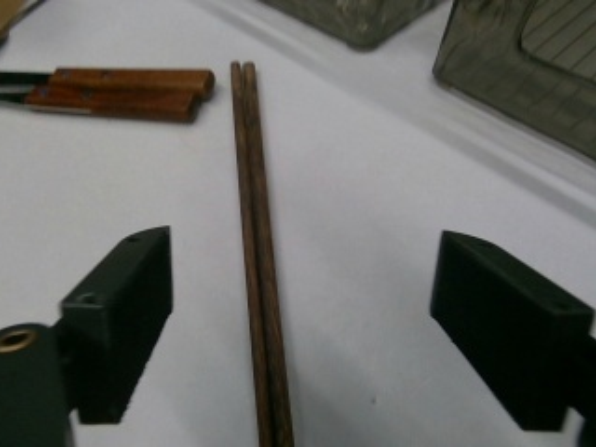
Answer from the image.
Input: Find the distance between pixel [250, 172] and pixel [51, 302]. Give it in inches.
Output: 4 inches
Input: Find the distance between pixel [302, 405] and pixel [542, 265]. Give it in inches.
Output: 4 inches
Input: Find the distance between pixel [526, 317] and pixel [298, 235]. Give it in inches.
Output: 4 inches
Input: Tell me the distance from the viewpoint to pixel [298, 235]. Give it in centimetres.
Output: 17 centimetres
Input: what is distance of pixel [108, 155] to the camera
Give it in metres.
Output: 0.20 metres
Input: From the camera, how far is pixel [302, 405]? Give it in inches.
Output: 5 inches
